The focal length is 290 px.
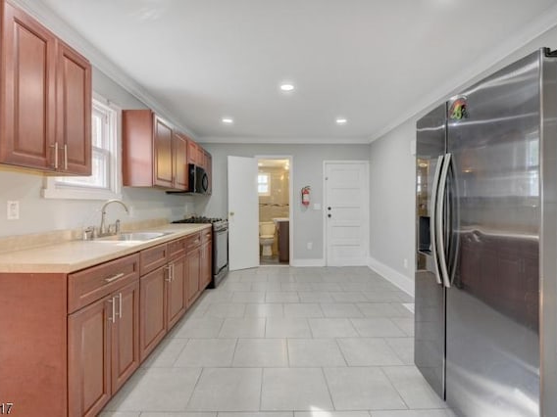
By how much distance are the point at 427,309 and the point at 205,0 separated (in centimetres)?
241

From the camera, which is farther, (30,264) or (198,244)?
(198,244)

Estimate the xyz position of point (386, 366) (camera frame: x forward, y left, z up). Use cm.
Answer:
(216, -80, -118)

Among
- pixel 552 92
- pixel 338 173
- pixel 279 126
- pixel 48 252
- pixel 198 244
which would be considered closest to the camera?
pixel 552 92

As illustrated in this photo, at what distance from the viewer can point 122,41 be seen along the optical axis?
222 centimetres

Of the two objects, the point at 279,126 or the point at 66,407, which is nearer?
the point at 66,407

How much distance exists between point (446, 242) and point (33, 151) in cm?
226

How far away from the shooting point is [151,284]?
2169 mm

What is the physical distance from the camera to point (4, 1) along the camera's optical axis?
1319mm

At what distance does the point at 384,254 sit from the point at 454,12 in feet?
11.9

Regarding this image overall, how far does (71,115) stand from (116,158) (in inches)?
45.3

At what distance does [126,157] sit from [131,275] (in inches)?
61.8

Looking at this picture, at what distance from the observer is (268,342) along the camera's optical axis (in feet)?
8.26

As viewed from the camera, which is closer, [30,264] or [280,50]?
[30,264]

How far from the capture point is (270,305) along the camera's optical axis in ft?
11.2

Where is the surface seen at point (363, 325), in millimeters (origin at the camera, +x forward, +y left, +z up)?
(2869, -837, -1160)

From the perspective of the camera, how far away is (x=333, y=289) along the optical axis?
161 inches

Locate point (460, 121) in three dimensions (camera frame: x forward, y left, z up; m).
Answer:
(1.52, -0.94, 0.45)

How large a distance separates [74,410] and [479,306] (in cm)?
199

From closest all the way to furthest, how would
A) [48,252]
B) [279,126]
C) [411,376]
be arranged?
[48,252], [411,376], [279,126]

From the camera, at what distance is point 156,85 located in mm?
3063

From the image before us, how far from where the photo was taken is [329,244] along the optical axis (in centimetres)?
558

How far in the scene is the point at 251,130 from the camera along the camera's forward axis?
487 centimetres
